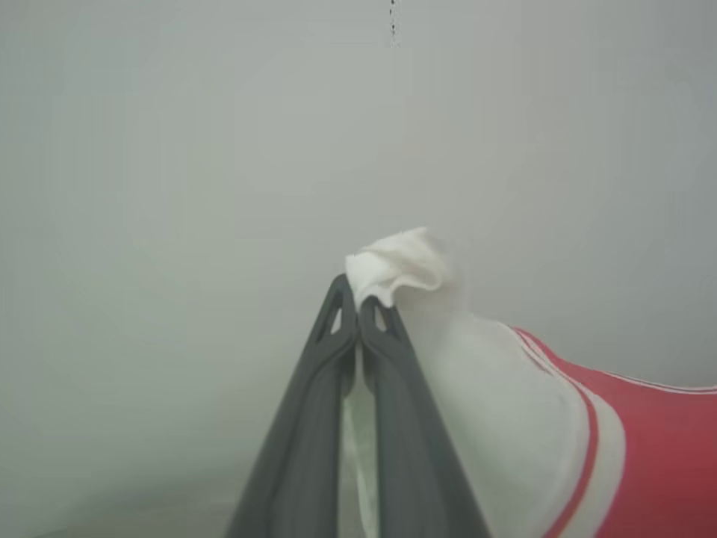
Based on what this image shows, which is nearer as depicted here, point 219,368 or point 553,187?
point 553,187

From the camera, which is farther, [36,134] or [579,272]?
[579,272]

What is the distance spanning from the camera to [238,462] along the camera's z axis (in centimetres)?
59.0

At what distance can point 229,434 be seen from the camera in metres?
0.571

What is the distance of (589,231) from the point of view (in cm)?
49.8

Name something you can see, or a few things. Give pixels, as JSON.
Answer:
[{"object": "bunched white sleeve", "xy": [396, 264]}]

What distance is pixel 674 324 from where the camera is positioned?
1.828 feet

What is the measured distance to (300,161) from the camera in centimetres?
44.8

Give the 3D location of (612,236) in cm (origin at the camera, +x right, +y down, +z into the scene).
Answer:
(36.7, -4.7, 50.2)

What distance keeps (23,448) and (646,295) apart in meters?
0.996

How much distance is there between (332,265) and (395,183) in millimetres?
136

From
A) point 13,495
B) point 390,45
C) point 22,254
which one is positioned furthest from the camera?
point 13,495

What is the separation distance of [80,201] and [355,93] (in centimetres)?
36.0

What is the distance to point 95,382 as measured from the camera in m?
0.532

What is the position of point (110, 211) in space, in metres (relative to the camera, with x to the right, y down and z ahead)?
(-0.305, -0.072, 0.455)

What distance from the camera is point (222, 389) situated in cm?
54.4

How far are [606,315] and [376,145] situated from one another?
17.15 inches

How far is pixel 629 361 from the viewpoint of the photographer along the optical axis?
0.573 meters
